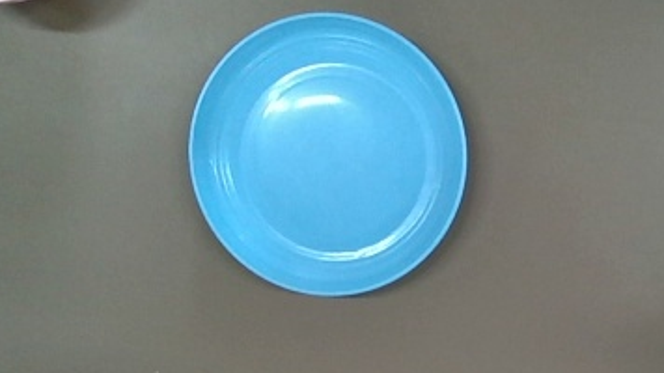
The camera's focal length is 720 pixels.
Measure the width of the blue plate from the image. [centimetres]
20 cm.

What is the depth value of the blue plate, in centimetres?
53 cm.

